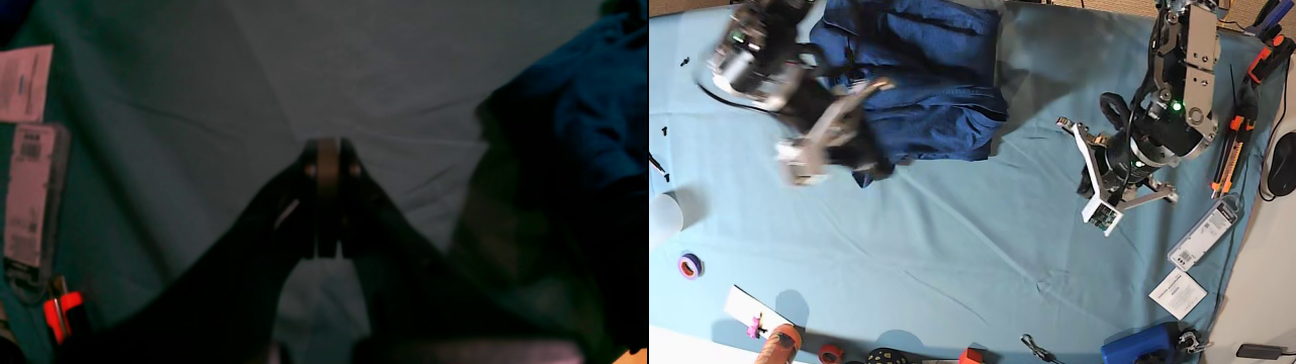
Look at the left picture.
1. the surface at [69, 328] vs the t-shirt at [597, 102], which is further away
surface at [69, 328]
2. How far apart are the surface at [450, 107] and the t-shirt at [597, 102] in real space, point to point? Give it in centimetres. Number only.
8.4
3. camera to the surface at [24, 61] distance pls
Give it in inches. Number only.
9.8
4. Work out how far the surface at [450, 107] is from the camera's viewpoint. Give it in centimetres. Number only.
20.0
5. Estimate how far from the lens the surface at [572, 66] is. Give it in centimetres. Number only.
17.8
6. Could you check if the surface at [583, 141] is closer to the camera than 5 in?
No.
